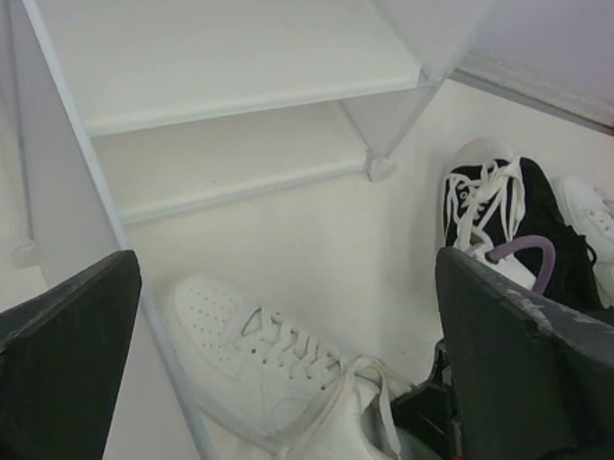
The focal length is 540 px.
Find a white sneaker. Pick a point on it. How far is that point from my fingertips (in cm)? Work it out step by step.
Where the fingertips would meet: at (284, 260), depth ≈ 14.9 cm
White sneaker: at (302, 399), depth ≈ 42.1 cm
Ahead = object depth − fingertip depth = 42.1 − 14.9 = 27.2 cm
Right of the fingertips ≈ 0.9 cm
Down from the fingertips ≈ 14.3 cm
Distance = √(ahead² + right² + down²) = √(27.2² + 0.9² + 14.3²) = 30.7 cm
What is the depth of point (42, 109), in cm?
26.0
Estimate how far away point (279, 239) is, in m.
0.588
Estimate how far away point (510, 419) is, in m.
0.099
